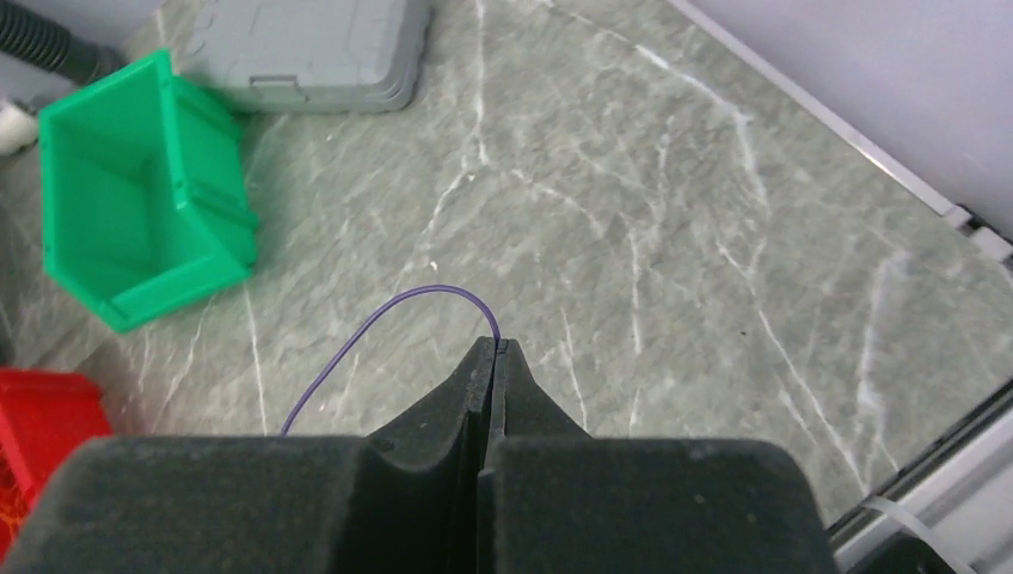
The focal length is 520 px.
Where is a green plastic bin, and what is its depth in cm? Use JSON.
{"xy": [149, 220], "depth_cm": 45.1}
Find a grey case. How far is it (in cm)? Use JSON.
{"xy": [286, 54], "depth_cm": 40.0}
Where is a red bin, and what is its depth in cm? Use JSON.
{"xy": [50, 409], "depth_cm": 37.1}
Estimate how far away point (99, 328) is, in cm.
43.8
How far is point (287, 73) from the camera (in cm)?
39.6
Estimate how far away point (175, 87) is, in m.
0.378
